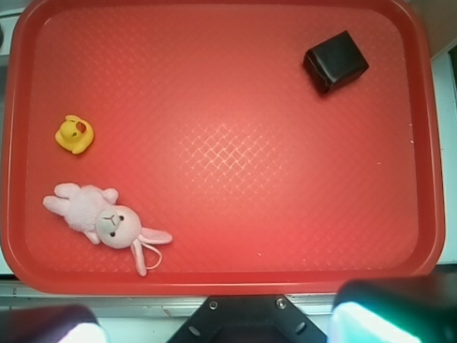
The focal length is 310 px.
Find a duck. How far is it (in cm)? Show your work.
Location: (74, 133)
Opposite edges: (60, 125), (90, 144)
Apparent size = √((90 − 60)² + (144 − 125)²) = 36 px
Actual size ≈ 2.9 cm
Depth = focal length × actual size ÷ apparent size = 310 × 2.9 ÷ 36 = 25.0 cm
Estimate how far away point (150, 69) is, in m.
0.293
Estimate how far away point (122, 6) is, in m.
0.295
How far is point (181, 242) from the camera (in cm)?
28.3
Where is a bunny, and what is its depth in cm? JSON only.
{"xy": [104, 222], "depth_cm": 25.1}
